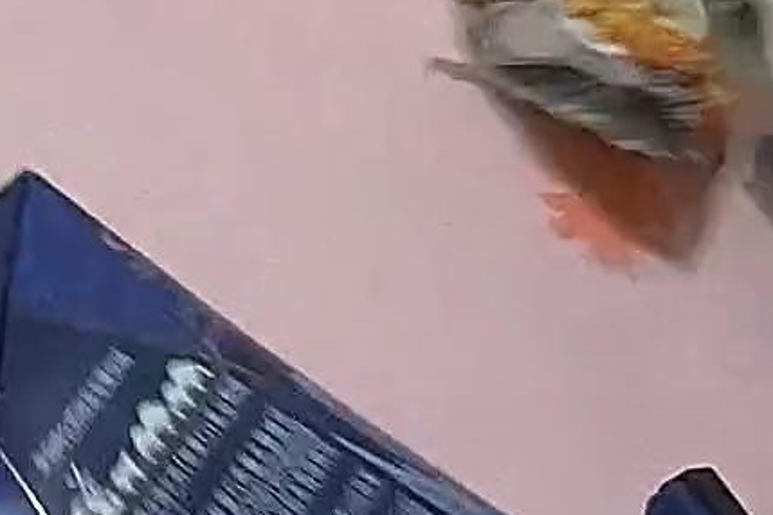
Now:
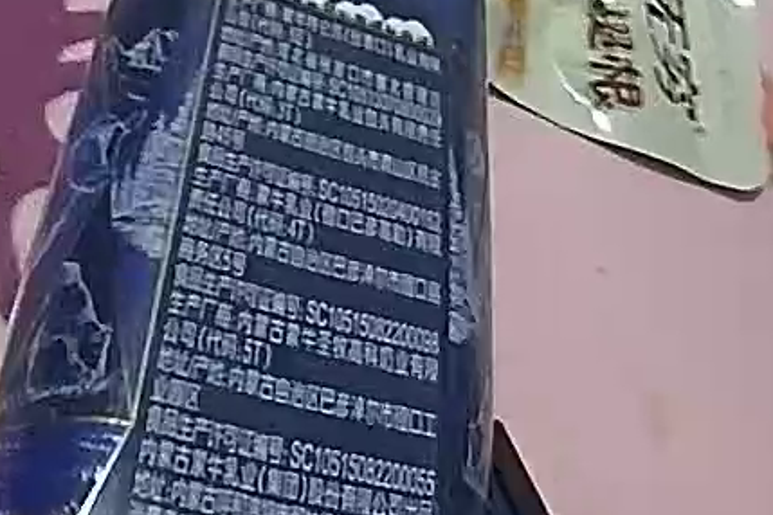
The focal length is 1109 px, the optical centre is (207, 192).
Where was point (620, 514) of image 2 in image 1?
out of view
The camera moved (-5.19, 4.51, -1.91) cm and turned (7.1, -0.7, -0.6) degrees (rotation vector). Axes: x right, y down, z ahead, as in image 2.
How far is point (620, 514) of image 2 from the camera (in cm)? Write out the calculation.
Same point in image 1: out of view, so can't triangulate
Depth ≈ 15.5 cm
